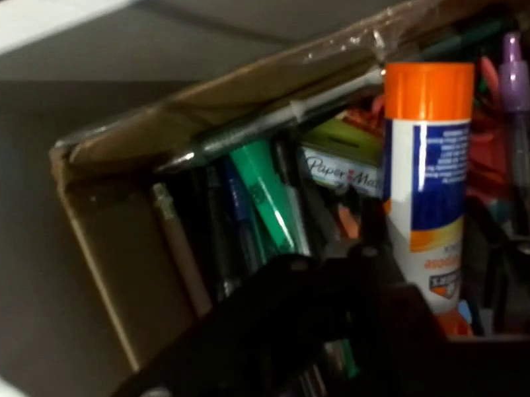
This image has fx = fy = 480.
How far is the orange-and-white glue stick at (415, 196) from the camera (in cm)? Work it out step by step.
Physical size ~ 2.3 cm
Edge pixels: (383, 195), (463, 199)
Size in pixels = sqrt((463 - 383)**2 + (199 - 195)**2) = 80 px
Distance from the camera = focal length * physical size / size in pixels = 480 * 2.3 / 80 = 13.8 cm
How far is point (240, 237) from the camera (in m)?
0.181
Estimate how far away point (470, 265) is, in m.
0.155
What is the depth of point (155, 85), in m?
0.202
